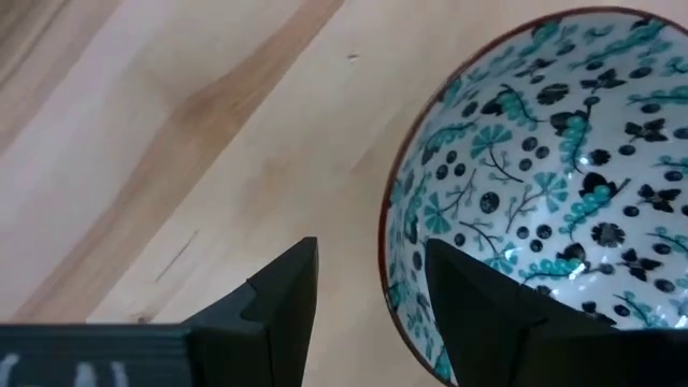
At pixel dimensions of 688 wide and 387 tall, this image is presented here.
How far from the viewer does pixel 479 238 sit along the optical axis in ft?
0.482

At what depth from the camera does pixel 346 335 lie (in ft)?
0.514

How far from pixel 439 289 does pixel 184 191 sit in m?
0.101

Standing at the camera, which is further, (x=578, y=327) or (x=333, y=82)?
(x=333, y=82)

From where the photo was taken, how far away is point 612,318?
126 mm

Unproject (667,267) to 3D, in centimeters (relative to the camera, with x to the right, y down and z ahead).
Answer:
(11.3, 2.5, 12.2)

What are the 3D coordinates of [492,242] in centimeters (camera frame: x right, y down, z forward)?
(6.2, 2.0, 14.8)

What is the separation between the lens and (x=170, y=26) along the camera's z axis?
124 millimetres

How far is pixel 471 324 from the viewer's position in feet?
0.251

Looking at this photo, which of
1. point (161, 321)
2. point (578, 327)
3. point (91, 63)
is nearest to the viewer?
point (578, 327)

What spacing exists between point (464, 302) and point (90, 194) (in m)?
0.136

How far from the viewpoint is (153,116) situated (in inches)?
5.06

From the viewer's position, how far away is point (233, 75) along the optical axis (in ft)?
0.427

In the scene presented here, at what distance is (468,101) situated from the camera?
0.117 m

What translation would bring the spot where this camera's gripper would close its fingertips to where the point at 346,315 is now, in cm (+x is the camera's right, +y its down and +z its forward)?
(-1.0, 3.4, 4.5)

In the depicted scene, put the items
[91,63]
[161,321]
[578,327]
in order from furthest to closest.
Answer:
[161,321], [91,63], [578,327]

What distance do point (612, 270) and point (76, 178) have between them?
0.679ft

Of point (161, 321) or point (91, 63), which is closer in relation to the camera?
point (91, 63)

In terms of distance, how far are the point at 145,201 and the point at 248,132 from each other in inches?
1.88

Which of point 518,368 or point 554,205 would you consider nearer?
point 518,368

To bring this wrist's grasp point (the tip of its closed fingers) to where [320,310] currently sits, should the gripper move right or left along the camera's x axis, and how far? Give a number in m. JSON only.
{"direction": "left", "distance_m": 0.021}

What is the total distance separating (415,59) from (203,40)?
81mm

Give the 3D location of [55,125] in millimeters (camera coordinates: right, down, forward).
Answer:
(-105, -26, 124)

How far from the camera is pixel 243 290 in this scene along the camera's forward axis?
6.9 cm

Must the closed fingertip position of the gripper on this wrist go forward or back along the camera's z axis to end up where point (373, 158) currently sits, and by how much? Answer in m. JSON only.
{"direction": "forward", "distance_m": 0.034}

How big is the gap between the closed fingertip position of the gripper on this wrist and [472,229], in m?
0.056

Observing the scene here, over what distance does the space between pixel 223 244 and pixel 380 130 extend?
0.079m
